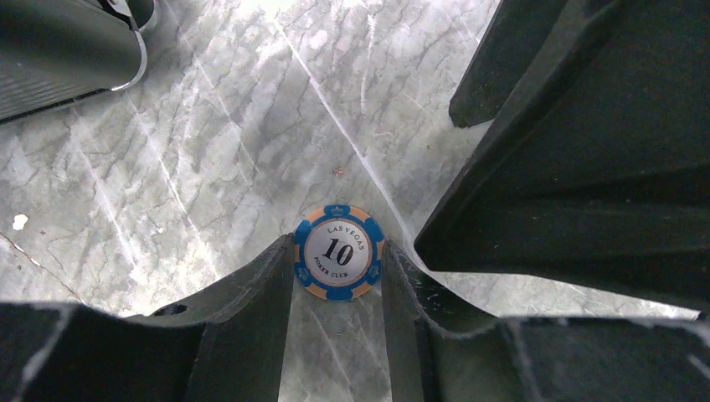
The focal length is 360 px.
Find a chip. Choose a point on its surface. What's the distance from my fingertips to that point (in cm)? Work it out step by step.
Where the fingertips would meet: pixel (339, 245), depth ≈ 14.9 cm
Chip: pixel (338, 238), depth ≈ 15.1 cm
Ahead = object depth - fingertip depth = 15.1 - 14.9 = 0.2 cm
Right of the fingertips ≈ 0.0 cm
Down from the fingertips ≈ -0.3 cm
Distance = √(ahead² + right² + down²) = √(0.2² + 0.0² + (-0.3)²) = 0.4 cm
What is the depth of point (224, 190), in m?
0.156
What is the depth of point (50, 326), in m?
0.033
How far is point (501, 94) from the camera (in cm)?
14.2
